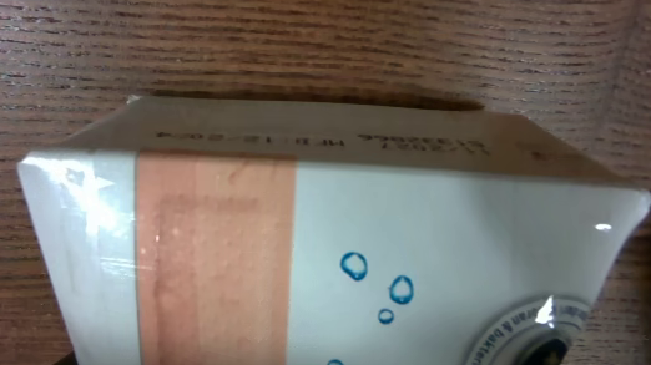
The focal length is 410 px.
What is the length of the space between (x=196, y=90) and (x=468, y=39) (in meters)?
0.059

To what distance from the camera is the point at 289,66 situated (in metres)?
0.083

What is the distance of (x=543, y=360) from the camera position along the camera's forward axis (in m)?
0.059

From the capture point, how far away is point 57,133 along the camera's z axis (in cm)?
8.3

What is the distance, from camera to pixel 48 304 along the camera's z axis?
0.320ft

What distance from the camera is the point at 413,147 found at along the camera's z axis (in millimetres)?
60

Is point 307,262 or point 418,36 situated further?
point 418,36

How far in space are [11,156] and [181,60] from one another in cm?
4.2

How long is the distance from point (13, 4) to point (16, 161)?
0.032m

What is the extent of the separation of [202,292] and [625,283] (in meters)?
0.119

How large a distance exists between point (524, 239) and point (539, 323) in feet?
0.043

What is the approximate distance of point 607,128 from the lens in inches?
3.85

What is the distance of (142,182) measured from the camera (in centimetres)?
4.9

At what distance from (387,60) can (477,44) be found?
20 mm

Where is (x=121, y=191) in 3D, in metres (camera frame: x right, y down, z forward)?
(-0.025, 0.001, 0.049)

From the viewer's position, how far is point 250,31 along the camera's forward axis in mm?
80

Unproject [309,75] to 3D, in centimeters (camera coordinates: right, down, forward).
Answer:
(-0.3, -2.3, 8.5)

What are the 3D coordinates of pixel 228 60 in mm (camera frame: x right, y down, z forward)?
(-20, -25, 82)

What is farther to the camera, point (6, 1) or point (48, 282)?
point (48, 282)

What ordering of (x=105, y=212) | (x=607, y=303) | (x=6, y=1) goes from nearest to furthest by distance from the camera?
1. (x=105, y=212)
2. (x=6, y=1)
3. (x=607, y=303)

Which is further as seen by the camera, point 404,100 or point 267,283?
point 404,100

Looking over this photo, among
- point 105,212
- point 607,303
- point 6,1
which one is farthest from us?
point 607,303

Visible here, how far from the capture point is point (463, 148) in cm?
6.2
